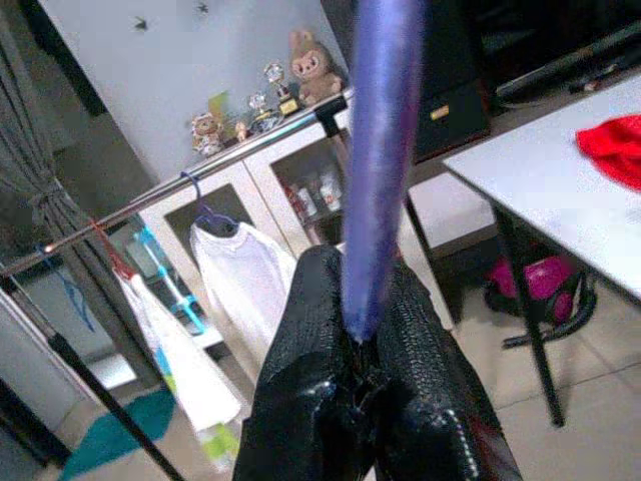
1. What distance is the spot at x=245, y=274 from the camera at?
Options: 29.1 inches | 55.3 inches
29.1 inches
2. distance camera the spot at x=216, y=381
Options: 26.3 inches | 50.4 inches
26.3 inches
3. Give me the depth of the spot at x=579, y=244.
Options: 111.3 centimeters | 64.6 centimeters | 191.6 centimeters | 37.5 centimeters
37.5 centimeters
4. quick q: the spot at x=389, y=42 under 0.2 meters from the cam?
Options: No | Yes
Yes
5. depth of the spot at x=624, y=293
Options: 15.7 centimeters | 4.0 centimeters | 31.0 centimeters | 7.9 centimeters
31.0 centimeters
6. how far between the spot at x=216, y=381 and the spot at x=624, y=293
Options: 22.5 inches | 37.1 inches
22.5 inches
